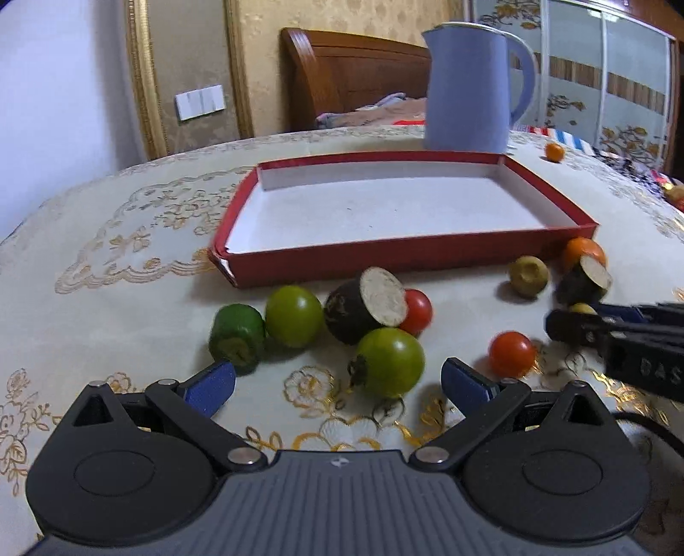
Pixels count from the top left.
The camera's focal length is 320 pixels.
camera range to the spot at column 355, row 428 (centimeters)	13.8
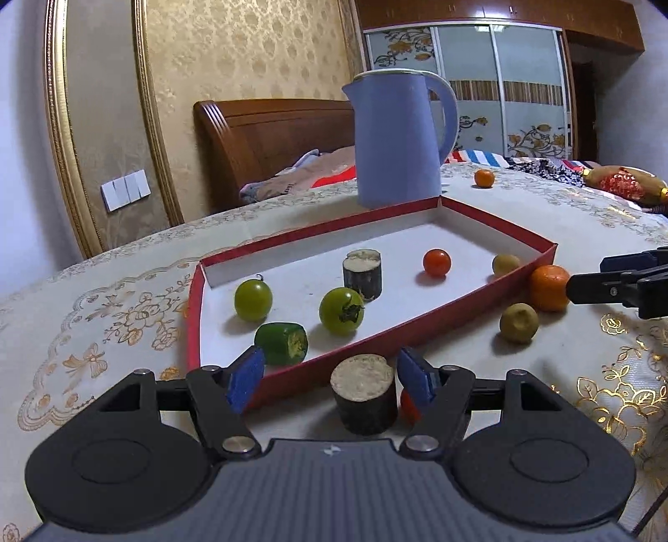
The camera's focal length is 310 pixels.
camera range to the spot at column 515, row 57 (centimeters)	232.3
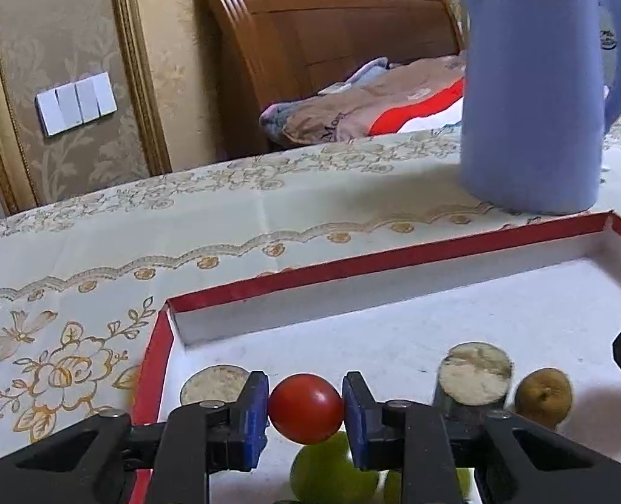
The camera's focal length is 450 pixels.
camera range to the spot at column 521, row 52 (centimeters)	33.0
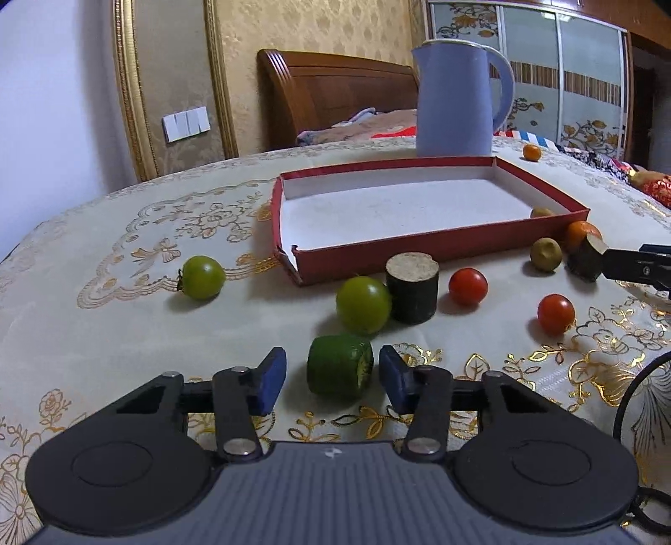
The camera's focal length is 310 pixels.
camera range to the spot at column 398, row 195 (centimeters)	36.7
